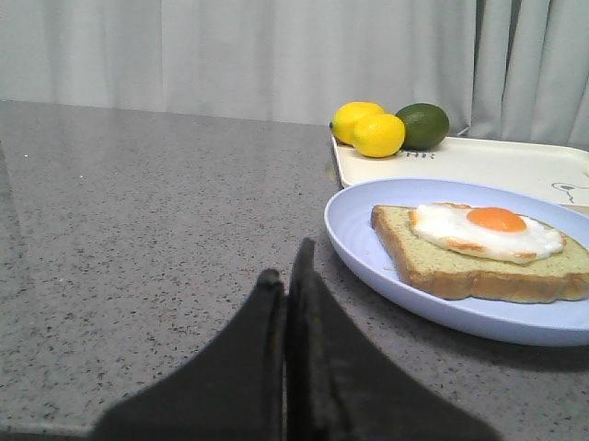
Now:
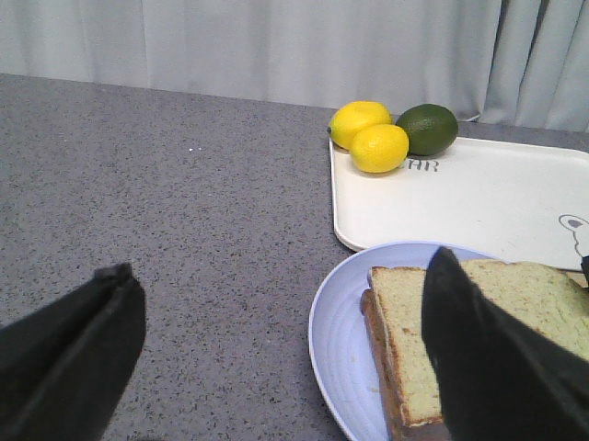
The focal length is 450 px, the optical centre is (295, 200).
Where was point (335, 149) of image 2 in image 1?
[338, 144]
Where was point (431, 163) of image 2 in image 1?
[427, 154]
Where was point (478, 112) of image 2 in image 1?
[466, 125]
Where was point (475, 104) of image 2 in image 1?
[462, 116]
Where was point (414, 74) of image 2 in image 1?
[405, 92]
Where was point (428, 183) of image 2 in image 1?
[426, 164]
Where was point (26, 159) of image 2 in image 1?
[53, 146]
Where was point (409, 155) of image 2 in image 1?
[406, 146]
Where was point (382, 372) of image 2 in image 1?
[396, 252]
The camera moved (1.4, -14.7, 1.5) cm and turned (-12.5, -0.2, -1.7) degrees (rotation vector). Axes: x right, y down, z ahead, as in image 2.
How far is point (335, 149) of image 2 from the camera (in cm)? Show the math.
In image 1: (338, 144)
Lens distortion: small
Corrected for the turn = (338, 144) rotated by (12.5, 0.2, 1.7) degrees = (345, 41)
Disparity in y = 41 - 149 = -108 px
Pixels from centre = 41 - 200 = -159 px
Depth = (focal length * move down - pixels from centre * move ahead) / disparity = (450 * (-14.7) - (-159) * 1.5) / (-108) = (-6615 - (-238.5)) / (-108) = -6376.5 / (-108) = 59.0 cm
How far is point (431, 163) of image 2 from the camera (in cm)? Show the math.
In image 1: (427, 154)
Lens distortion: small
Corrected for the turn = (427, 154) rotated by (12.5, 0.2, 1.7) degrees = (438, 55)
Disparity in y = 55 - 163 = -108 px
Pixels from centre = 55 - 200 = -145 px
Depth = (focal length * move down - pixels from centre * move ahead) / disparity = (450 * (-14.7) - (-145) * 1.5) / (-108) = (-6615 - (-217.5)) / (-108) = -6397.5 / (-108) = 59.2 cm
